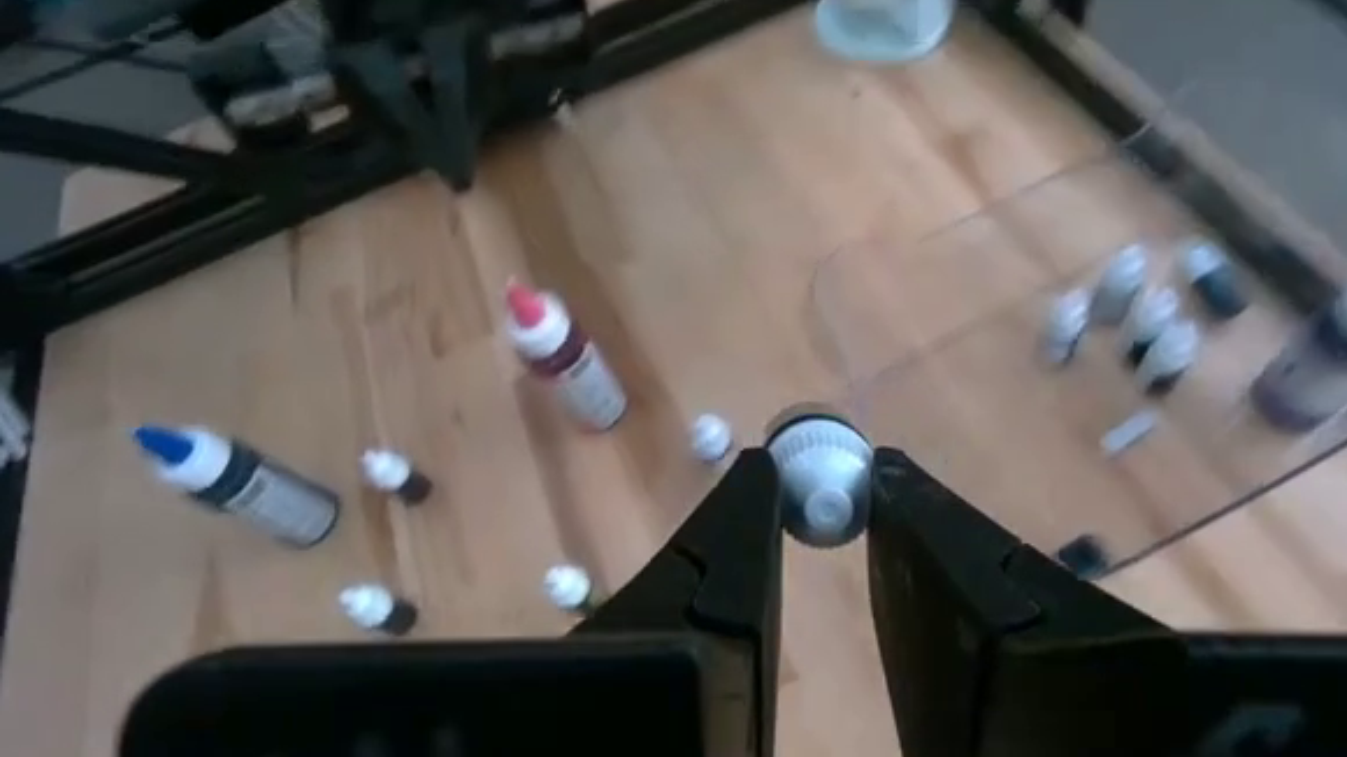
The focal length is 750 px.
From one end to the other, the small bottle located at 240,484 is roughly 112 millimeters.
To fit around the small bottle located at 240,484, the fingers should spread 33 millimeters.
Looking through the camera, the small bottle located at 240,484 is about 367 millimeters away.
The distance from the camera to the white bottle cap located at 384,465 is 400 millimeters.
